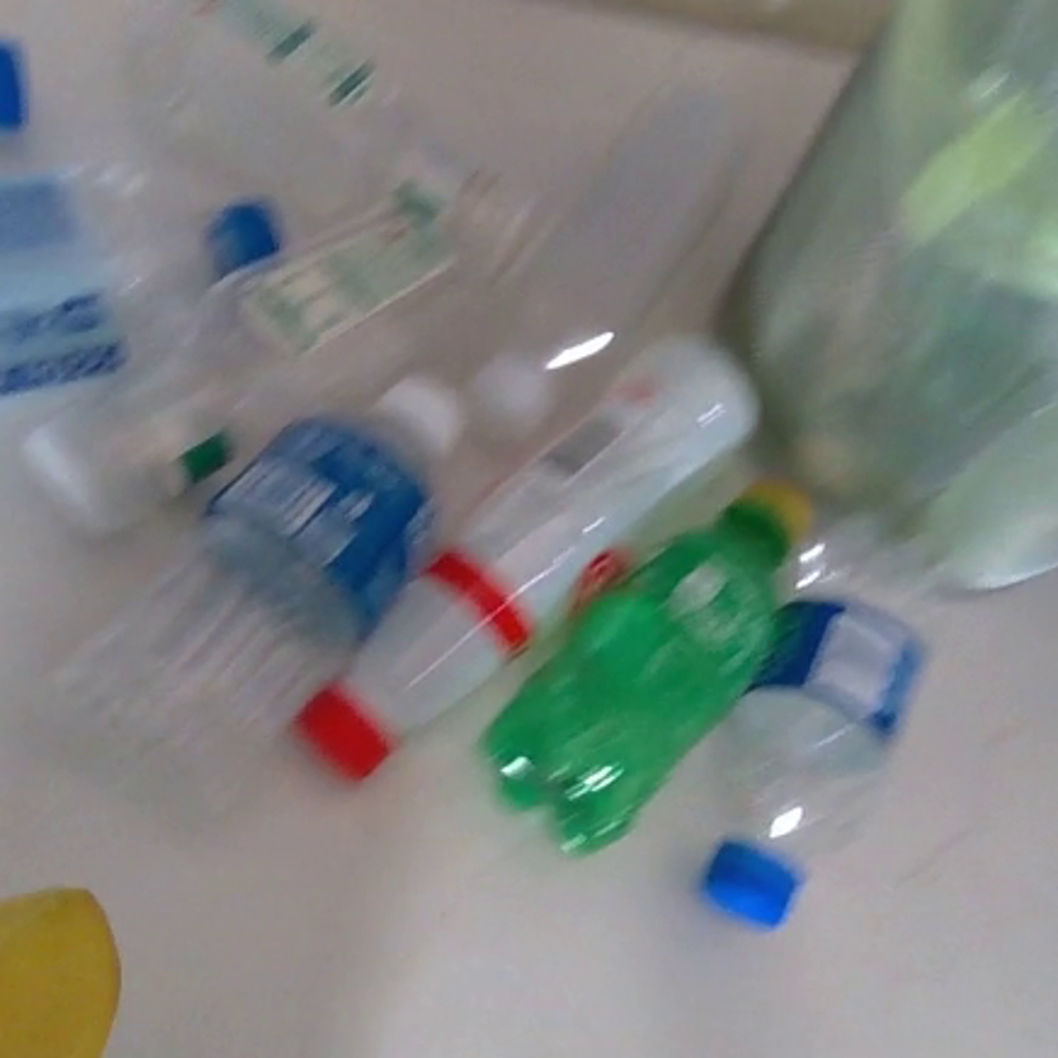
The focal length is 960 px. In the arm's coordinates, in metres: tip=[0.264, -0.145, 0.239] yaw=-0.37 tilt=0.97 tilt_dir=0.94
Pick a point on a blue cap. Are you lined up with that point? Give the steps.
Blue cap: at (753, 884)
Where the gripper would land, going straight down: (326, 1028)
Error right in the image: about 0.129 m
Error up in the image: about 0.043 m
Image right, in the arm's axes = (cos(yaw), sin(yaw)) = (cos(-0.37), sin(-0.37)) = (0.932, -0.362)
Image up, in the arm's axes = (-sin(yaw), cos(yaw)) = (0.362, 0.932)
Move = error right * image right + error up * image up = 0.129 * (0.932, -0.362) + 0.043 * (0.362, 0.932) = (0.136, -0.007) m
Target = tip + move = (0.264, -0.145) + (0.136, -0.007) = (0.400, -0.152) m
Length of the move = sqrt(0.136^2 + (-0.007)^2) = 0.136 m
Lined up (within 0.02 m)? 0.136 >= 0.02, so no
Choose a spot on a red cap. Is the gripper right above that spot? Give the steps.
Red cap: at (345, 734)
Where the gripper would land, going straight down: (326, 1028)
Error right in the image: about -0.006 m
Error up in the image: about 0.081 m
Image right, in the arm's axes = (cos(yaw), sin(yaw)) = (cos(-0.37), sin(-0.37)) = (0.932, -0.362)
Image up, in the arm's axes = (-sin(yaw), cos(yaw)) = (0.362, 0.932)
Move = error right * image right + error up * image up = -0.006 * (0.932, -0.362) + 0.081 * (0.362, 0.932) = (0.024, 0.078) m
Target = tip + move = (0.264, -0.145) + (0.024, 0.078) = (0.288, -0.067) m
Length of the move = sqrt(0.024^2 + 0.078^2) = 0.082 m
Lined up (within 0.02 m)? 0.082 >= 0.02, so no
